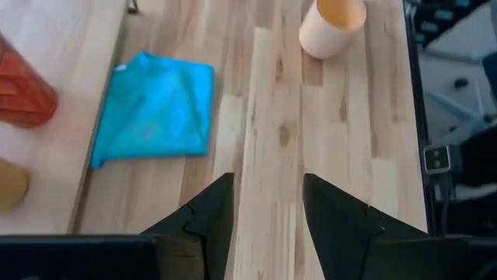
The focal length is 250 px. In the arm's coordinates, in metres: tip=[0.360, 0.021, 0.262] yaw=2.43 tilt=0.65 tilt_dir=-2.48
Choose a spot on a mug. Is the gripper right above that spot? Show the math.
Mug: at (332, 28)
Going straight down, the gripper lands at: (230, 209)
Gap right in the image ≈ 0.147 m
Gap up in the image ≈ 0.268 m
Image right, in the arm's axes = (cos(yaw), sin(yaw)) = (cos(2.43), sin(2.43)) = (-0.757, 0.653)
Image up, in the arm's axes = (-sin(yaw), cos(yaw)) = (-0.653, -0.757)
Move = gap right × image right + gap up × image up = 0.147 × (-0.757, 0.653) + 0.268 × (-0.653, -0.757) = (-0.286, -0.107) m
Target = tip + move = (0.360, 0.021) + (-0.286, -0.107) = (0.074, -0.086) m
Length of the move = √((-0.286)² + (-0.107)²) = 0.305 m
Lined up (within 0.02 m)? 0.305 ≥ 0.02, so no
